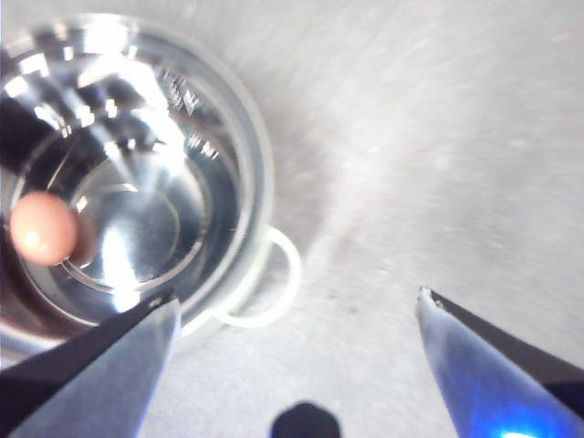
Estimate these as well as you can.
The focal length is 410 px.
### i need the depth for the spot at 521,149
449 millimeters

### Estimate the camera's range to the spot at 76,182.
365 millimeters

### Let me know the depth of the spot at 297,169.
427 millimeters

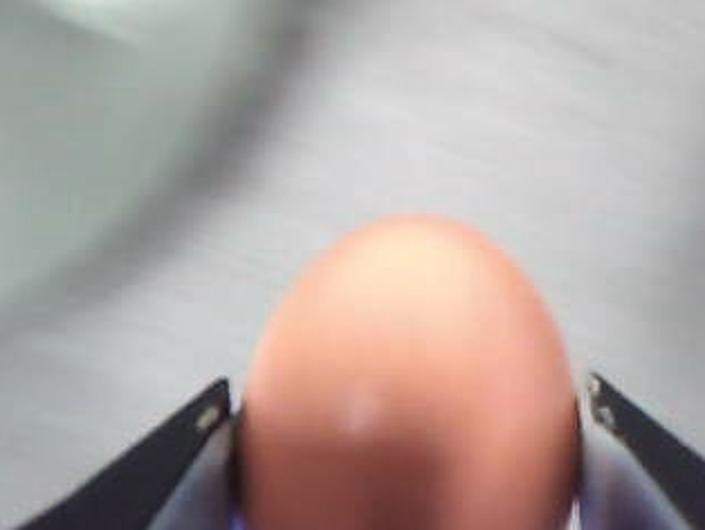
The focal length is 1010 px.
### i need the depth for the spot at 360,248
123 millimeters

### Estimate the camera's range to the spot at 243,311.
327 millimeters

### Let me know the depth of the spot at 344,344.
112 millimeters

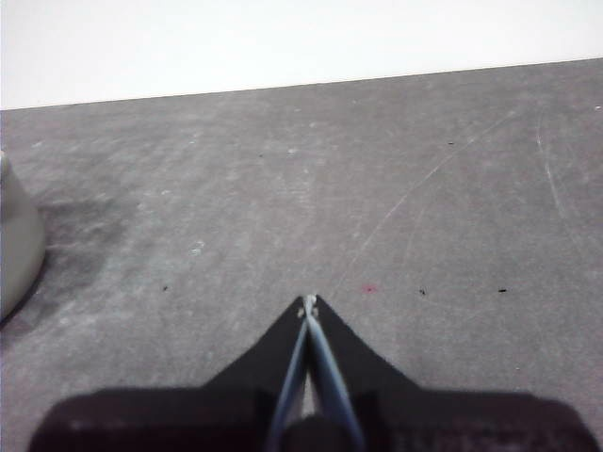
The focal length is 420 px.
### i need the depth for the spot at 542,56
682 millimeters

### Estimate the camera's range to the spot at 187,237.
388 millimeters

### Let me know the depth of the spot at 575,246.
317 millimeters

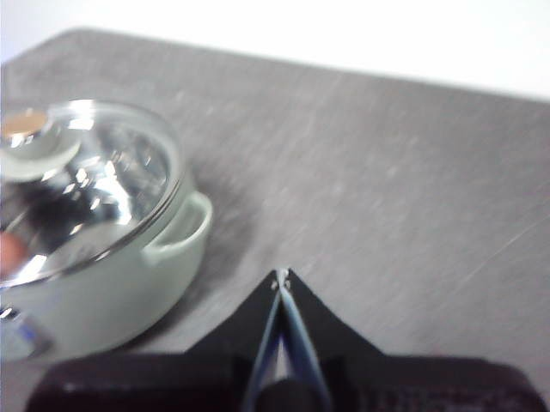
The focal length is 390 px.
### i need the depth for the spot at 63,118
414 millimeters

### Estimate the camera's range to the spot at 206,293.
421 millimeters

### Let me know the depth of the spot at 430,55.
698 millimeters

